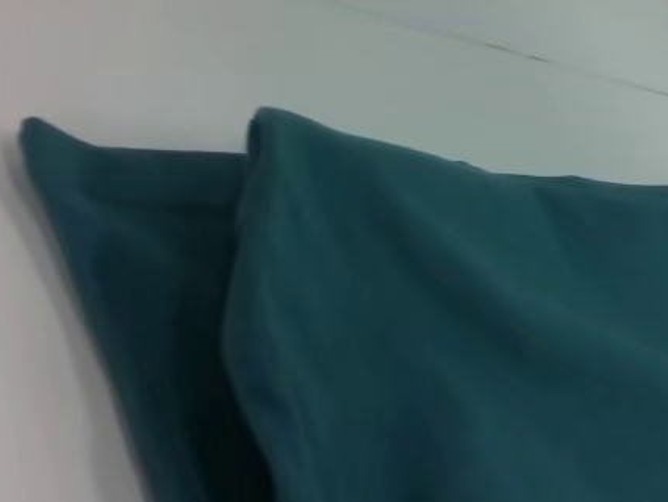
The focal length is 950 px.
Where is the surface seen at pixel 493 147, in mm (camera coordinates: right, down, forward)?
(68, -44, 408)

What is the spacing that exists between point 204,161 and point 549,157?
0.187 m

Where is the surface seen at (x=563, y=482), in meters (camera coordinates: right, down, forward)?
(0.068, 0.068, 0.276)

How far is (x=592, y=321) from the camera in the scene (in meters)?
0.337

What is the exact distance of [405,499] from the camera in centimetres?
24.1

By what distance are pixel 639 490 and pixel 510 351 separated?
2.30 inches

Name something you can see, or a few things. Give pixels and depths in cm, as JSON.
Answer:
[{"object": "shirt", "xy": [542, 427], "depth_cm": 28.9}]

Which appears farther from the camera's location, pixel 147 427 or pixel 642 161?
pixel 642 161

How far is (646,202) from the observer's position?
1.360 feet

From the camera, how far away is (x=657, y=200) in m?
0.421

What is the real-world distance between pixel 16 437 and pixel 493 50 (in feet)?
1.089

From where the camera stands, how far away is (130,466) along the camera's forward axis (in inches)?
8.65

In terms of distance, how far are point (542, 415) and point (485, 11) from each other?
273mm

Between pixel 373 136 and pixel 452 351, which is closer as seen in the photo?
pixel 452 351

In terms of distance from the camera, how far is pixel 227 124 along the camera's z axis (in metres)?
0.326

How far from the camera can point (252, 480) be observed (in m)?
0.232

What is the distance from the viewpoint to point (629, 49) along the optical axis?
57.3 centimetres

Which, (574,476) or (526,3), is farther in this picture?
(526,3)
